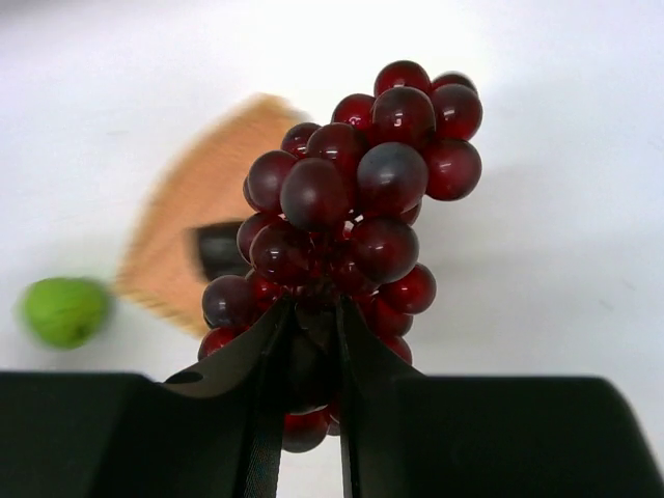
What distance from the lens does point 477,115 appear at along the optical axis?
0.475ft

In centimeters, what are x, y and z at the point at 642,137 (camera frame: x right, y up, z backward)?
(23.0, 8.7, -29.7)

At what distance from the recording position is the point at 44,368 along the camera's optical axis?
471 millimetres

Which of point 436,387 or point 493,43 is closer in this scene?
point 436,387

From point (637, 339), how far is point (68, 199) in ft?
1.787

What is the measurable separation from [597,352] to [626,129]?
0.579ft

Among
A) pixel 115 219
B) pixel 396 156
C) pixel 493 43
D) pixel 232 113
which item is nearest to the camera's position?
pixel 396 156

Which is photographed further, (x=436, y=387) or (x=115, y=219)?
(x=115, y=219)

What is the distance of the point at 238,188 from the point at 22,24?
0.284 m

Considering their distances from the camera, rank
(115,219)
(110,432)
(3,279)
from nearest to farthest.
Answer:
(110,432) < (115,219) < (3,279)

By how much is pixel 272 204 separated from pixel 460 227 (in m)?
0.229

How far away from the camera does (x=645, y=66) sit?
289 millimetres

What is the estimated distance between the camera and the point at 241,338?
99 mm

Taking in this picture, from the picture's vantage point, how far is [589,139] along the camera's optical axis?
305 millimetres

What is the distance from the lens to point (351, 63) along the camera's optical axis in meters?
0.333

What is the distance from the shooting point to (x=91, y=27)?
38.1 cm

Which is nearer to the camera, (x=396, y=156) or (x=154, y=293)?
(x=396, y=156)

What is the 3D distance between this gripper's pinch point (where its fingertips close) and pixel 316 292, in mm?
6

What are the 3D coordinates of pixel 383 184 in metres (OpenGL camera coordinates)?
(0.016, 0.022, -0.124)

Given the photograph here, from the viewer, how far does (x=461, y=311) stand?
1.148 ft

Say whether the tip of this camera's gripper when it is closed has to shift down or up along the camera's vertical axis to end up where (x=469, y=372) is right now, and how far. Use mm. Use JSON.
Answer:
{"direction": "down", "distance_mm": 87}

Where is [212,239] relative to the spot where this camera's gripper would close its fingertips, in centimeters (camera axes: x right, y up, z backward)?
(-9.1, 3.0, -17.9)

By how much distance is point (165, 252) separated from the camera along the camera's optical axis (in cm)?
37.1

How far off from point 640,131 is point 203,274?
1.166 feet

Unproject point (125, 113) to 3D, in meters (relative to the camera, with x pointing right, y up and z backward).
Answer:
(-0.200, 0.137, -0.388)

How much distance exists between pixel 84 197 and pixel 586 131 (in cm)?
46.3

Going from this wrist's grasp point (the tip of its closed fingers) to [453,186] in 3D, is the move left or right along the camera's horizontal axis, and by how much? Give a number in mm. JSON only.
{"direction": "right", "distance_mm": 47}
